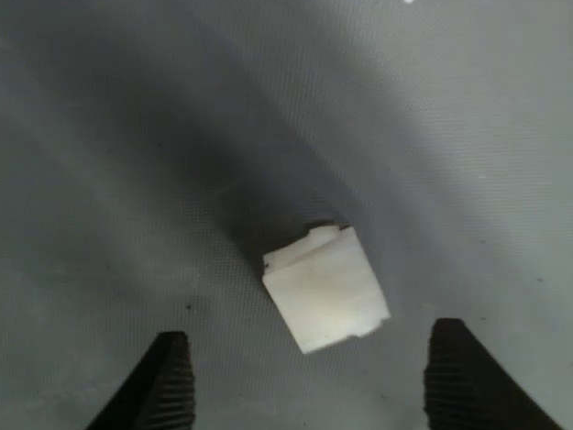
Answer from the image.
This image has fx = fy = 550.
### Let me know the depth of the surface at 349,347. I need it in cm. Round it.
16 cm

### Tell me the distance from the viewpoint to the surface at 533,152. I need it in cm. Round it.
14 cm

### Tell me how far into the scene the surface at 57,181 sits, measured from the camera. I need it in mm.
134 mm

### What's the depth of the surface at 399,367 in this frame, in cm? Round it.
16 cm

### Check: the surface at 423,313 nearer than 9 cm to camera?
No

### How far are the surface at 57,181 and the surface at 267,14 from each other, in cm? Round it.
6 cm

